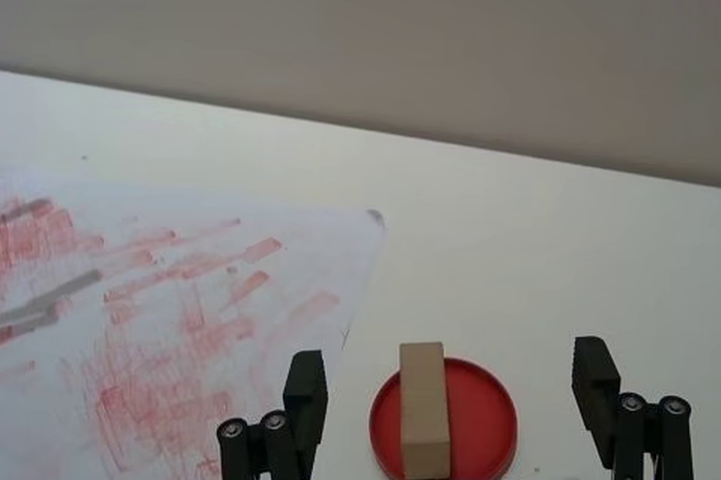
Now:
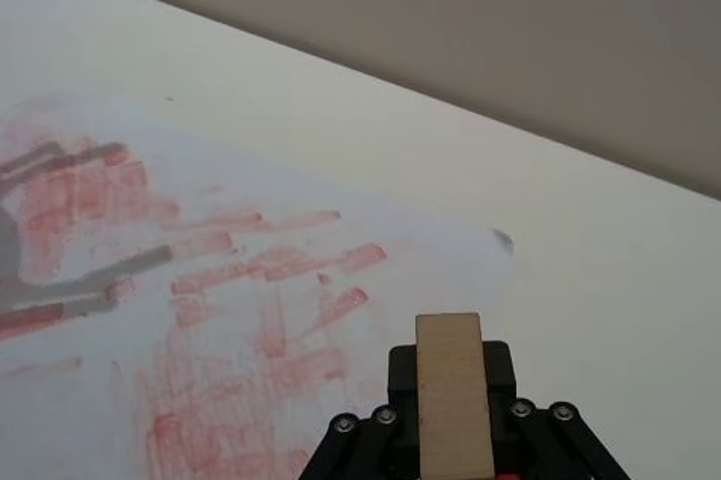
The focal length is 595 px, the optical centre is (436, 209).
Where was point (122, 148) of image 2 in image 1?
[47, 201]
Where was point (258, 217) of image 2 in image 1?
[172, 234]
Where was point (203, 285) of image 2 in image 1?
[131, 291]
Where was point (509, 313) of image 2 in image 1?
[385, 273]
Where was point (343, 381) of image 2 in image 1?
[253, 338]
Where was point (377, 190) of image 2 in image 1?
[267, 198]
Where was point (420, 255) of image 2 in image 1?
[307, 239]
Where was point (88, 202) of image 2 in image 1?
[22, 247]
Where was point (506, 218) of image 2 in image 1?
[373, 202]
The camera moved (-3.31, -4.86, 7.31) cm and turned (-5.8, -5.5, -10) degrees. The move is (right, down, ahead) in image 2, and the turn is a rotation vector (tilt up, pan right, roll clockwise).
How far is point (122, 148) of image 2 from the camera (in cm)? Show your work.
Same point in image 1: (47, 201)
Lens distortion: small
Without the rotation = (47, 201) rotated by (5.8, 5.5, 10) degrees = (132, 83)
Parallax in y = 83 - 148 = -65 px
Pixels from centre = 83 - 209 = -126 px
Depth = (focal length * move down - pixels from centre * move ahead) / parallax = (595 * (-4.86) - (-126) * 7.31) / (-65) = (-2891.7 - (-921.06)) / (-65) = -1970.64 / (-65) = 30.3 cm
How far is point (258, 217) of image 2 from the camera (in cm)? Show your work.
Same point in image 1: (172, 234)
Lens distortion: small
Without the rotation = (172, 234) rotated by (5.8, 5.5, 10) degrees = (241, 134)
Parallax in y = 134 - 217 = -83 px
Pixels from centre = 134 - 209 = -75 px
Depth = (focal length * move down - pixels from centre * move ahead) / parallax = (595 * (-4.86) - (-75) * 7.31) / (-83) = (-2891.7 - (-548.25)) / (-83) = -2343.45 / (-83) = 28.2 cm
